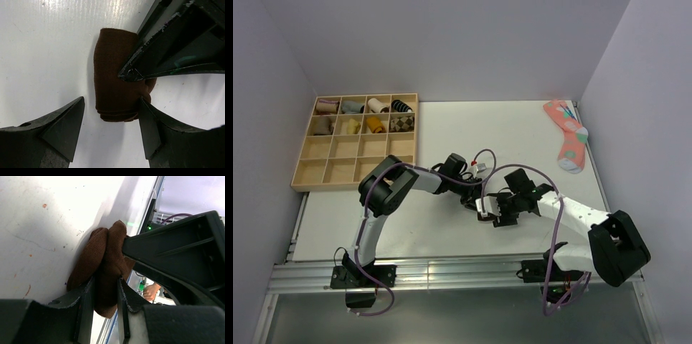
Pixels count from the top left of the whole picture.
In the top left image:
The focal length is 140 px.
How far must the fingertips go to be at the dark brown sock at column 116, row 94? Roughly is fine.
2 centimetres.

